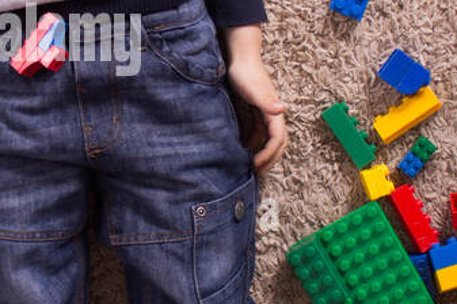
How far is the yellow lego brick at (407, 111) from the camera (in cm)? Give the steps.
Edge pixels: (376, 134), (435, 94)
Actual size ~ 7.6 cm
Apparent size = sqrt((435 - 376)**2 + (134 - 94)**2) = 71 px
Focal length ~ 1140 px
Distance = focal length * actual size / apparent size = 1140 * 7.6 / 71 = 122.0 cm
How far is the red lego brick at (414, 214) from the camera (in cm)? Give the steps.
Edge pixels: (396, 187), (430, 248)
Actual size ~ 7.3 cm
Apparent size = sqrt((430 - 396)**2 + (248 - 187)**2) = 70 px
Distance = focal length * actual size / apparent size = 1140 * 7.3 / 70 = 118.9 cm
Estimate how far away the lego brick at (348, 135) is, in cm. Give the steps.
Edge pixels: (330, 105), (371, 165)
Actual size ~ 7.7 cm
Apparent size = sqrt((371 - 330)**2 + (165 - 105)**2) = 73 px
Distance = focal length * actual size / apparent size = 1140 * 7.7 / 73 = 120.2 cm
